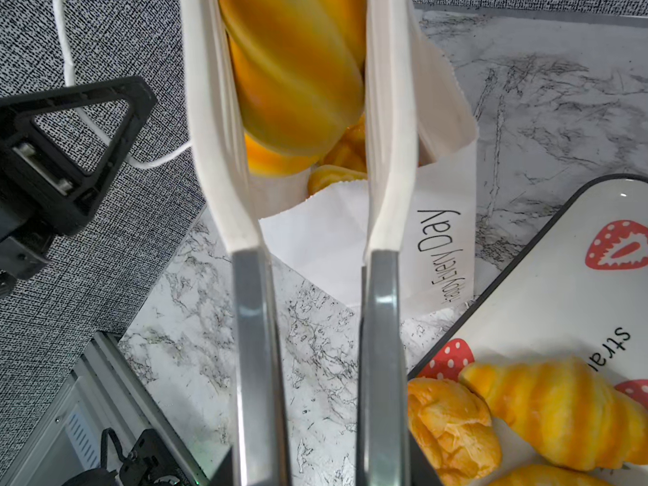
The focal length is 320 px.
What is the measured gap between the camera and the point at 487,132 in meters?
0.411

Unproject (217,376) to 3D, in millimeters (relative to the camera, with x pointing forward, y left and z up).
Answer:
(448, 148, -173)

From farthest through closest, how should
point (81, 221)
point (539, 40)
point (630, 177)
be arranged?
point (539, 40), point (630, 177), point (81, 221)

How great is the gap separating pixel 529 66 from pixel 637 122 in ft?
0.454

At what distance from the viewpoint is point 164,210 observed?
601 mm

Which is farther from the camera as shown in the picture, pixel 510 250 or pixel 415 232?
pixel 510 250

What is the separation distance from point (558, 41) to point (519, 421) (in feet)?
1.417

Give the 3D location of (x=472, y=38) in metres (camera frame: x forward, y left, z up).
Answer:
(0.472, -0.217, 0.278)

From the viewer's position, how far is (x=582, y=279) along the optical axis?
31.0cm

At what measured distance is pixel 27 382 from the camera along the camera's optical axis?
1.729 ft

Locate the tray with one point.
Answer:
(580, 282)

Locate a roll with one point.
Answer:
(296, 61)

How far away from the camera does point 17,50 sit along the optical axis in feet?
1.287

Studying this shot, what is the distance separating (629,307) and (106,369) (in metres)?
0.703

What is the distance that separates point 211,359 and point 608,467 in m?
0.441

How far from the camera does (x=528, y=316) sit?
31.8 cm

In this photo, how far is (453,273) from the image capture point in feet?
0.800

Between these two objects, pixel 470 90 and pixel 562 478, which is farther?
pixel 470 90

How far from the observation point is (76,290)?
53.4cm
